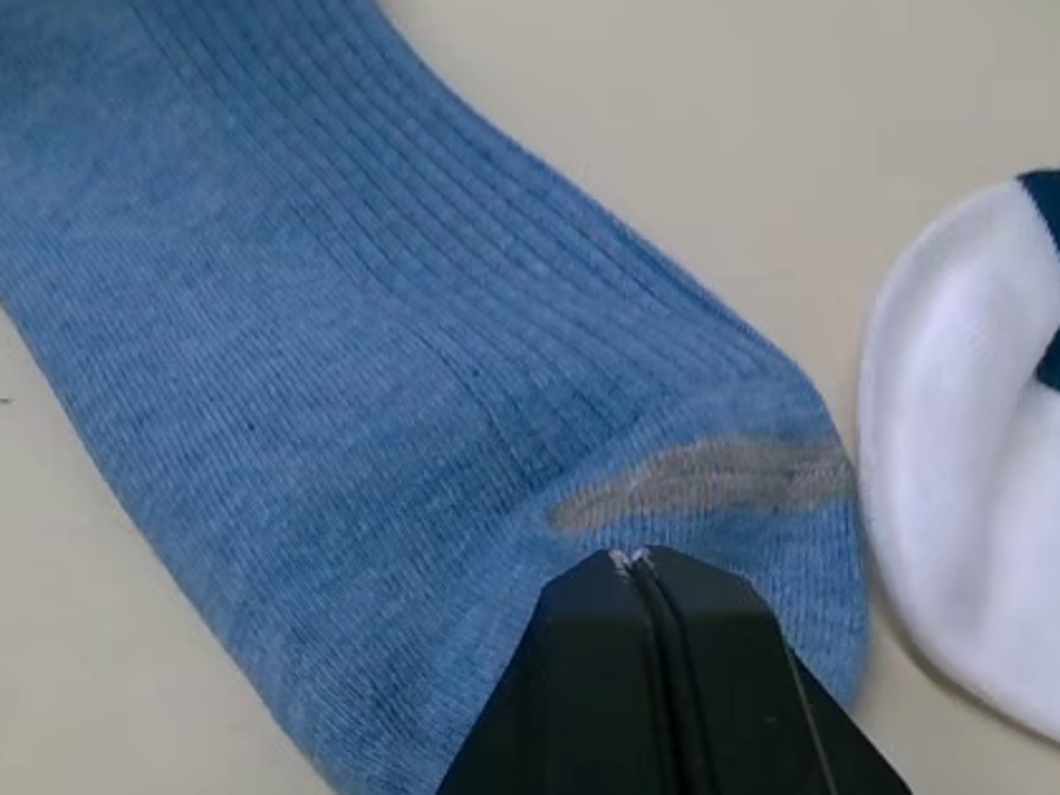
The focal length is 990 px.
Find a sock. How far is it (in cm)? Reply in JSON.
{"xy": [369, 369], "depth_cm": 12.9}
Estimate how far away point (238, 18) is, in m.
0.167
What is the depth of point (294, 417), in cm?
12.4
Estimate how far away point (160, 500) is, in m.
0.120
